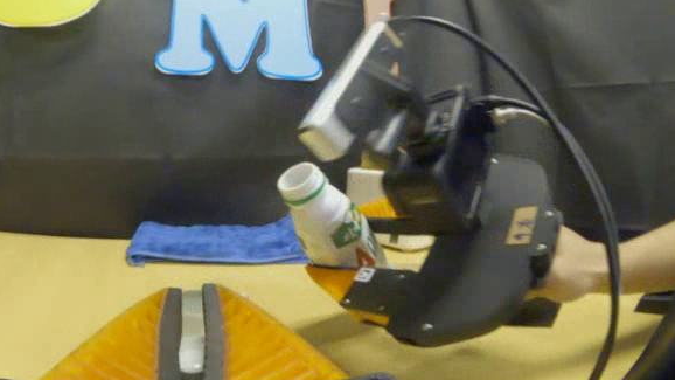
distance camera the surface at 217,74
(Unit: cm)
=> About 70.5 cm.
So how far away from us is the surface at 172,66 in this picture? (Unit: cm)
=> About 65.3 cm.
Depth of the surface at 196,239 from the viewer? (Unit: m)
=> About 0.668 m.
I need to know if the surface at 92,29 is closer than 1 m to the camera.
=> Yes.
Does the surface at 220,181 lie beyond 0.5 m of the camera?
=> Yes.
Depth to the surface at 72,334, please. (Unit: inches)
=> About 11.9 in.
